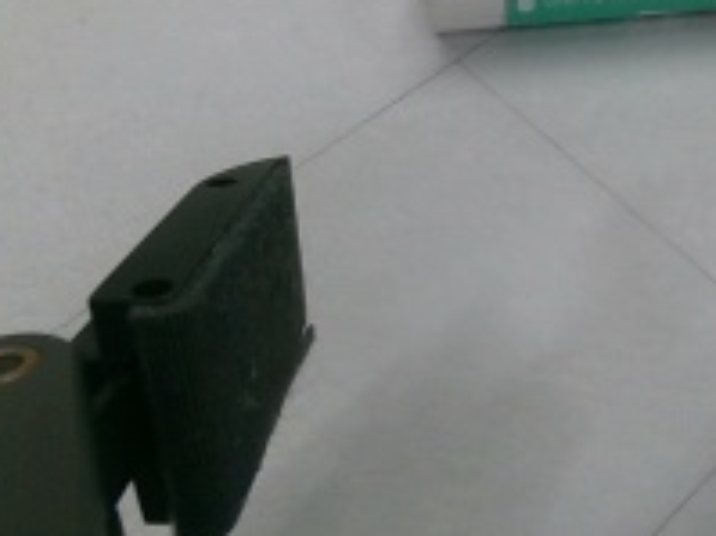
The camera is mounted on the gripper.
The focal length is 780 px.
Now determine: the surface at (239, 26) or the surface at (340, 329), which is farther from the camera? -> The surface at (239, 26)
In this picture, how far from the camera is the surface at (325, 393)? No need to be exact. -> ~0.13 meters
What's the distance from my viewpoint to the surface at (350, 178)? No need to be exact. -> ~0.15 meters
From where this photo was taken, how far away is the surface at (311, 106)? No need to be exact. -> ~0.16 meters
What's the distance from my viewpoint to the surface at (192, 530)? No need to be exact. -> ~0.09 meters
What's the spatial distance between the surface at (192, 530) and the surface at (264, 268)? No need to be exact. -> ~0.03 meters
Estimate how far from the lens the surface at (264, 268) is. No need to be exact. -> ~0.10 meters
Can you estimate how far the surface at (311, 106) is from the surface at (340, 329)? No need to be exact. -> ~0.05 meters
